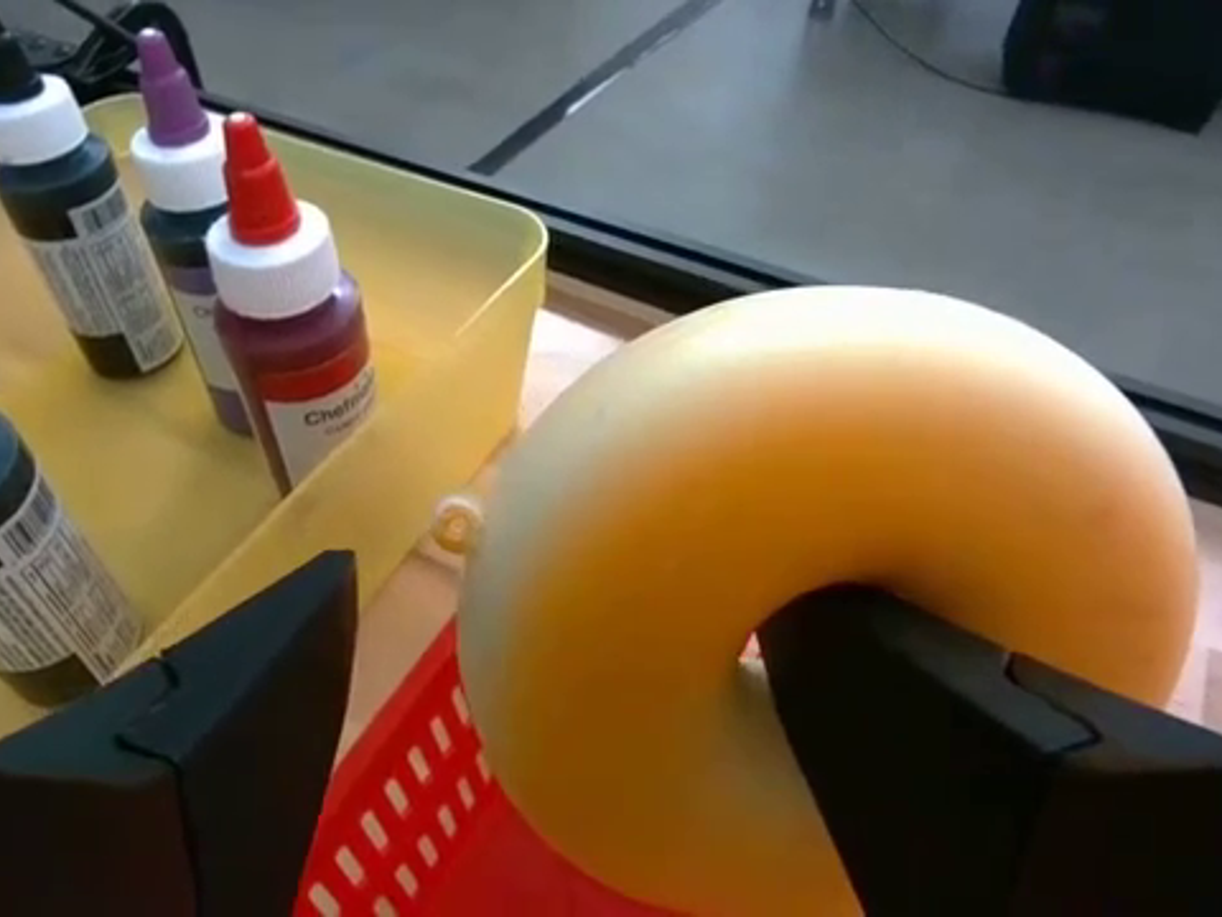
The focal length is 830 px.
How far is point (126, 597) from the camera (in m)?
0.213
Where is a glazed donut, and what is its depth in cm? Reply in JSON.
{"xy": [808, 510], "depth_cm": 8.1}
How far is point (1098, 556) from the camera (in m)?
0.081
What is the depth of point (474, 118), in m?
2.139
